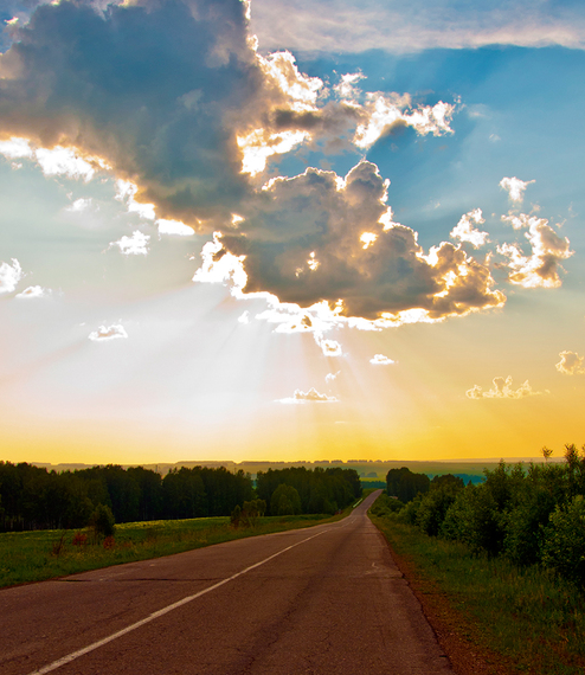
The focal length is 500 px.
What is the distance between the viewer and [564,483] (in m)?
16.5

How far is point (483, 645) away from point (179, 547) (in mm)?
18005

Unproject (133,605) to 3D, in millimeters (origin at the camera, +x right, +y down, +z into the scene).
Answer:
(-3008, 5067, 9542)

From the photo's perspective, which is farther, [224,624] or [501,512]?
[501,512]

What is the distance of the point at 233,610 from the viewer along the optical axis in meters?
9.45

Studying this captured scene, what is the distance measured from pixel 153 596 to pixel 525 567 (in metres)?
11.2

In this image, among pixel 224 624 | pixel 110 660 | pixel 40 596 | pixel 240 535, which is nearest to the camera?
pixel 110 660

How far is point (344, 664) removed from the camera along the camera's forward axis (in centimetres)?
657

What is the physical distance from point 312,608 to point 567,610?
486 cm

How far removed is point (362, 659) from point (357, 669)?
522 millimetres

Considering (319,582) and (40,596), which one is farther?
(319,582)

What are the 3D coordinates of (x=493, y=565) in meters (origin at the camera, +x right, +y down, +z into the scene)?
(6.25, 7.13, 15.99)

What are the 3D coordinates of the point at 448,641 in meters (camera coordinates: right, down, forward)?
(2.43, 4.77, 8.04)

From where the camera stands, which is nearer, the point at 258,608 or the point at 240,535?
the point at 258,608

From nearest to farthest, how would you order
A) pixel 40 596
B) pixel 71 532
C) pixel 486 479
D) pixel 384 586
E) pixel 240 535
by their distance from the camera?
pixel 40 596
pixel 384 586
pixel 486 479
pixel 240 535
pixel 71 532

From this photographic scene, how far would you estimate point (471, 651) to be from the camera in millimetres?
7517

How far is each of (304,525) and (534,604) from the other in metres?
49.4

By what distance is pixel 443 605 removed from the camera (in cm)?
1100

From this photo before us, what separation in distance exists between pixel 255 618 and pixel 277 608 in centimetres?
111

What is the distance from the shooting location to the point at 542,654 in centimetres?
728

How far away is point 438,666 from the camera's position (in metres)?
6.70

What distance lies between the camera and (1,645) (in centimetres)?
668

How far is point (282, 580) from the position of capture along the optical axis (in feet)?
44.2
